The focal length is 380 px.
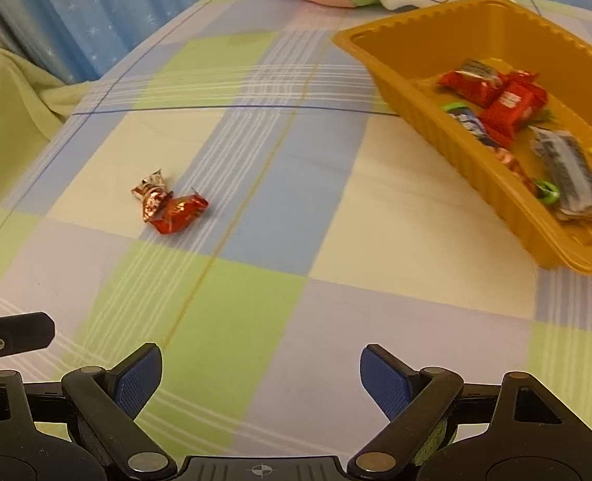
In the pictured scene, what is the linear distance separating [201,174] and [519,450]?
31.6cm

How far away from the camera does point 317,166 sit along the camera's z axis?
1.004ft

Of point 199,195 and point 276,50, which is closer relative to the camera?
point 199,195

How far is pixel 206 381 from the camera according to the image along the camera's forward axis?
21.8 cm

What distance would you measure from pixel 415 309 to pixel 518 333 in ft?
0.216

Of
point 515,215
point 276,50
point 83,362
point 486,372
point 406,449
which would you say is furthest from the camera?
point 276,50

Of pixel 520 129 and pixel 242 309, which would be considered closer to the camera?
pixel 242 309

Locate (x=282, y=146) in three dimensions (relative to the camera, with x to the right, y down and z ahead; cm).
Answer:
(-1.1, -8.1, 32.9)

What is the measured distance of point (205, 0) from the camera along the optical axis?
2.147 feet

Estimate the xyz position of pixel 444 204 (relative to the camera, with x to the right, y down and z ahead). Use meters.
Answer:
(0.105, -0.025, 0.260)

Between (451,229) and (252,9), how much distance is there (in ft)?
1.691

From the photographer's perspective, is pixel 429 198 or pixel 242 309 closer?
pixel 242 309

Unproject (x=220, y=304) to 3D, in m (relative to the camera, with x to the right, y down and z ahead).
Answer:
(-0.049, 0.042, 0.248)

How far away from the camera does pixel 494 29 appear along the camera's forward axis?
0.329 m

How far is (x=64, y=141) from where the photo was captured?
43.7 cm

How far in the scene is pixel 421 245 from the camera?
0.805 ft

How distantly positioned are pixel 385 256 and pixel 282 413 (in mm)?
116

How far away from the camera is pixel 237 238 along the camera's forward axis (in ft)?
0.917

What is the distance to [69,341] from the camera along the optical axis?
0.252 meters

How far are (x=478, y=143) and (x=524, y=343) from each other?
11.6 cm

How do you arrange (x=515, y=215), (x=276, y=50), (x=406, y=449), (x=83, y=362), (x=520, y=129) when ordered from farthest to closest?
(x=276, y=50) → (x=520, y=129) → (x=83, y=362) → (x=515, y=215) → (x=406, y=449)

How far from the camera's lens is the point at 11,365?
0.248m

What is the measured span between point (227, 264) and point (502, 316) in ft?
0.602
